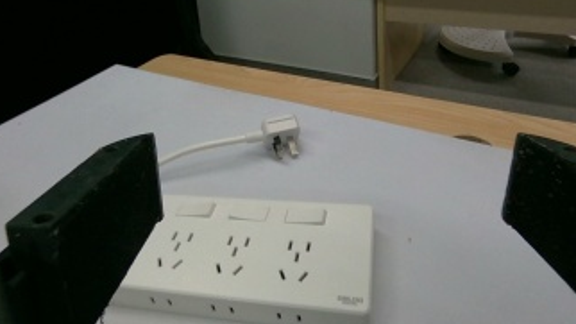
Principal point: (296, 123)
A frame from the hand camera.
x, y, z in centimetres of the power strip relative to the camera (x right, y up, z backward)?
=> -2.5, -9.2, -25.6
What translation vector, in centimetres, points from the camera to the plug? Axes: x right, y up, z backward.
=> -1.6, -0.5, -37.4
